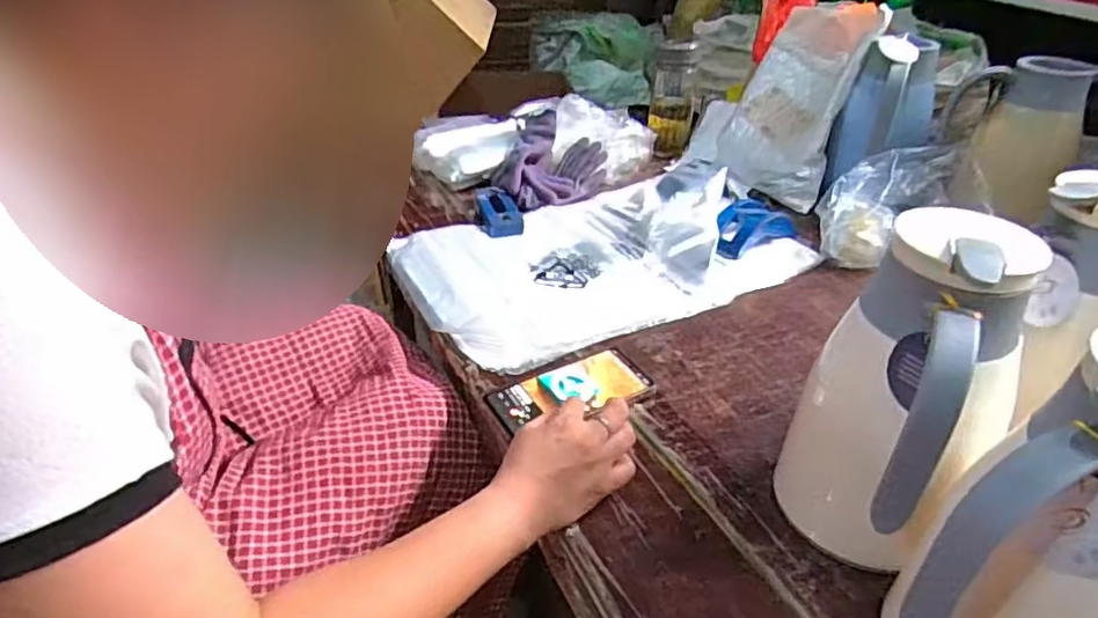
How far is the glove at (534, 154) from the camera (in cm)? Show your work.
Edges: (489, 179), (604, 178)
Physical size across the view ≈ 17.7 cm
Size in the image = √((604 - 489)² + (179 - 178)²) = 115 px
Focal length ≈ 690 px
Distance from the camera = focal length · physical size / size in the image = 690 · 17.7 / 115 = 106.2 cm
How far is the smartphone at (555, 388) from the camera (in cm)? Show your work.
Edges: (491, 411), (638, 370)
Physical size across the view ≈ 15.0 cm
Size in the image = √((638 - 491)² + (411 - 370)²) = 153 px
Distance from the camera = focal length · physical size / size in the image = 690 · 15.0 / 153 = 67.6 cm
